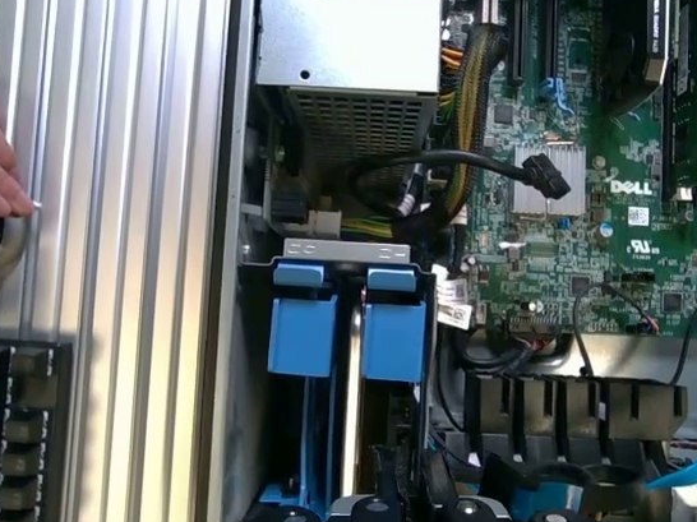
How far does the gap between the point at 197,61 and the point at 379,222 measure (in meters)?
0.202

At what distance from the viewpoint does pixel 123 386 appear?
1.112 feet

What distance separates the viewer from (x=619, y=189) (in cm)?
31.3

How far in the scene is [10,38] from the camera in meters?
0.363

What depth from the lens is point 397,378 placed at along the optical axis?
0.173 m

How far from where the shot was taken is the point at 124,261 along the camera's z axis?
34.6 centimetres

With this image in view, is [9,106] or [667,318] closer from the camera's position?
[667,318]

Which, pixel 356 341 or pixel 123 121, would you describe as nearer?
pixel 356 341

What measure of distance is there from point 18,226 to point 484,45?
1.034 ft

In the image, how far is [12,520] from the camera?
29.9 centimetres

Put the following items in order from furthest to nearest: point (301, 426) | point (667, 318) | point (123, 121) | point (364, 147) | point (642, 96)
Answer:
1. point (123, 121)
2. point (667, 318)
3. point (642, 96)
4. point (364, 147)
5. point (301, 426)

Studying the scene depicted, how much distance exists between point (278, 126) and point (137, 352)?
214 mm

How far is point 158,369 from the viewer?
0.339m

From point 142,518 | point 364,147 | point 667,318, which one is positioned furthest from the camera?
point 142,518

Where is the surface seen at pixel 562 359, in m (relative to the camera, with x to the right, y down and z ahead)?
(0.139, 0.064, 0.318)

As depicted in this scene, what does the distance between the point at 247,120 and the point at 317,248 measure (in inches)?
1.93

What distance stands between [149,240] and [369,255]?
22.2cm

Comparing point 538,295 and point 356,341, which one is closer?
point 356,341

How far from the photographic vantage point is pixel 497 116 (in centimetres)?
31.9

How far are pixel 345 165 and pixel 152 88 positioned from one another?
0.591 feet

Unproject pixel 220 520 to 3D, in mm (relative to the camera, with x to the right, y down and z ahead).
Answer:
(-41, 83, 160)

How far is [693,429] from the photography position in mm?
310

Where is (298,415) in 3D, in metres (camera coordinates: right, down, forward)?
(-0.021, 0.064, 0.208)
